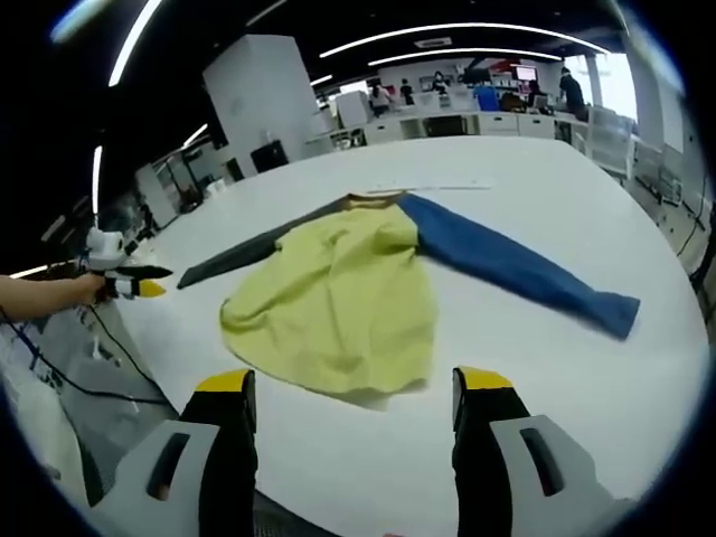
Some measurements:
Under 130 millimeters from the camera, the garment at x=336, y=297? True or false?
Answer: False.
How far are pixel x=168, y=180 and the garment at x=336, y=297 from each other, in mm? A rough figure will do. Reply in plain English.
Answer: distance from pixel x=168, y=180 to the garment at x=336, y=297 is roughly 6489 millimeters
Is pixel x=284, y=181 more distant from the camera than 400 millimeters? True or false?
Answer: True.
Checking: how far is pixel x=168, y=180 from my camera right now, in mm? A rough figure will do. Reply in plain English.
Answer: The z-distance from the camera to pixel x=168, y=180 is 4267 millimeters.
Let me check the distance from pixel x=278, y=173 to pixel x=284, y=181. Give it in mm. A rough figure will do. Reply in plain English.
Answer: Measured point to point, pixel x=278, y=173 and pixel x=284, y=181 are 268 millimeters apart.
Pixel x=305, y=237 vs pixel x=278, y=173, which is nearer the lens? Reply in plain English.
Answer: Depth-wise, of pixel x=305, y=237 and pixel x=278, y=173, the nearer is pixel x=305, y=237.
Pixel x=435, y=79 closer than pixel x=497, y=370? True or false?
Answer: False.
distance camera pixel x=341, y=81
Give it in mm. A rough figure will do. Reply in plain English.
Answer: The camera is separated from pixel x=341, y=81 by 4420 millimeters.
